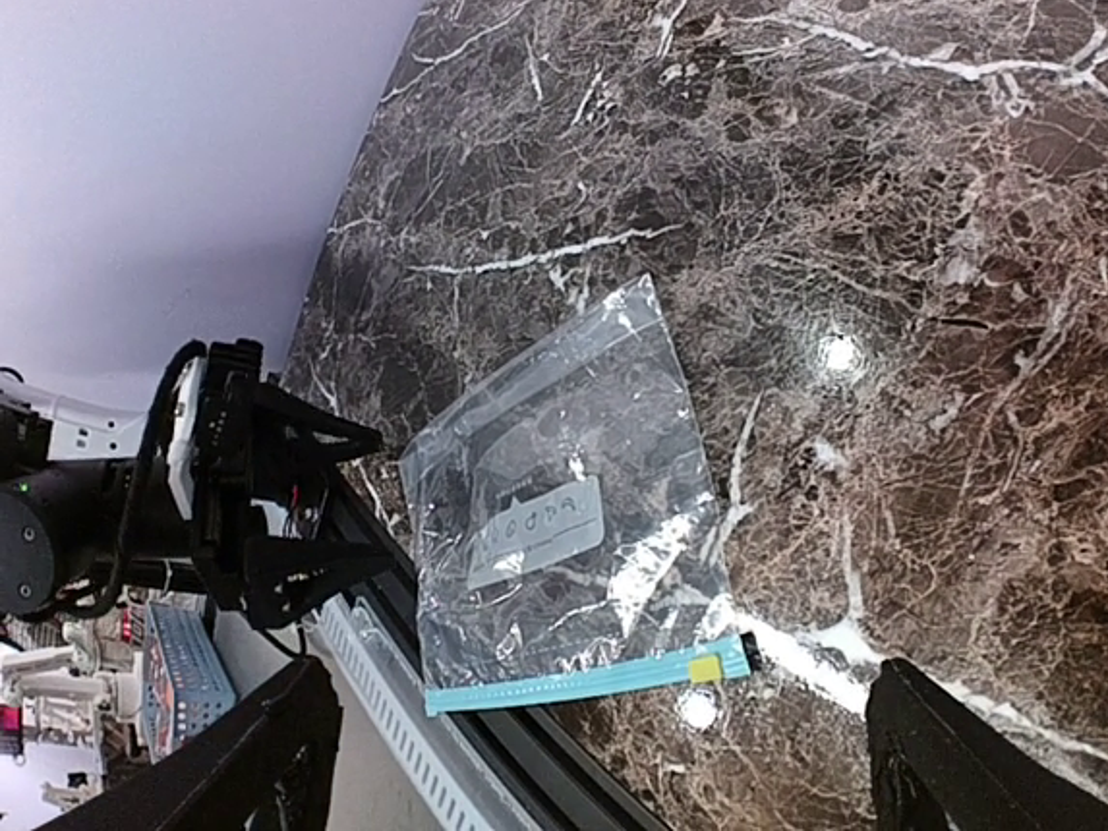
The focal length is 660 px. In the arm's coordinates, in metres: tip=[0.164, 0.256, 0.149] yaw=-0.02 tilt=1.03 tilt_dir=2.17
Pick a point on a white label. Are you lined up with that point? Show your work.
White label: at (555, 526)
Spot straight below the gripper: (908, 628)
Error right in the picture ≈ -0.171 m
Error up in the picture ≈ 0.049 m
Picture right, in the arm's axes = (cos(yaw), sin(yaw)) = (cos(-0.02), sin(-0.02)) = (1.000, -0.020)
Picture up, in the arm's axes = (-sin(yaw), cos(yaw)) = (0.020, 1.000)
Move = error right * picture right + error up * picture up = -0.171 * (1.000, -0.020) + 0.049 * (0.020, 1.000) = (-0.170, 0.052) m
Goal = tip + move = (0.164, 0.256) + (-0.170, 0.052) = (-0.006, 0.308) m
Distance to move = sqrt((-0.170)^2 + 0.052^2) = 0.178 m
Lined up (within 0.02 m)? 0.178 >= 0.02, so no
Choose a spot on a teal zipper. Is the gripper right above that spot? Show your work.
Teal zipper: at (671, 667)
Spot straight below the gripper: (908, 628)
Error right in the picture ≈ -0.099 m
Error up in the picture ≈ -0.015 m
Picture right, in the arm's axes = (cos(yaw), sin(yaw)) = (cos(-0.02), sin(-0.02)) = (1.000, -0.020)
Picture up, in the arm's axes = (-sin(yaw), cos(yaw)) = (0.020, 1.000)
Move = error right * picture right + error up * picture up = -0.099 * (1.000, -0.020) + (-0.015) * (0.020, 1.000) = (-0.099, -0.013) m
Goal = tip + move = (0.164, 0.256) + (-0.099, -0.013) = (0.065, 0.243) m
Distance to move = sqrt((-0.099)^2 + (-0.013)^2) = 0.100 m
Lined up (within 0.02 m)? 0.100 >= 0.02, so no
